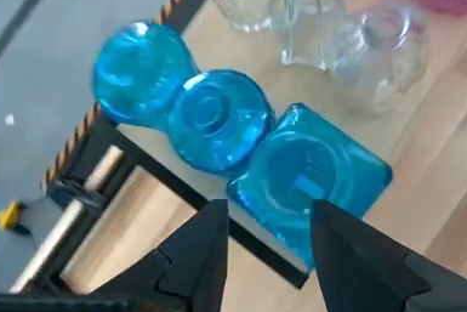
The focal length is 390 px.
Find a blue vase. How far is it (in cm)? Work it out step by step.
Position in the image: (143, 68)
Edges: (111, 118), (170, 29)
Apparent span = √((170 − 111)² + (118 − 29)²) = 107 px
True span ≈ 6.8 cm
Distance = focal length × true span ÷ apparent span = 390 × 6.8 ÷ 107 = 24.8 cm
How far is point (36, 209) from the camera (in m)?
1.469
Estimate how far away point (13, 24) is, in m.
1.665
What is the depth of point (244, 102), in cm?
21.4
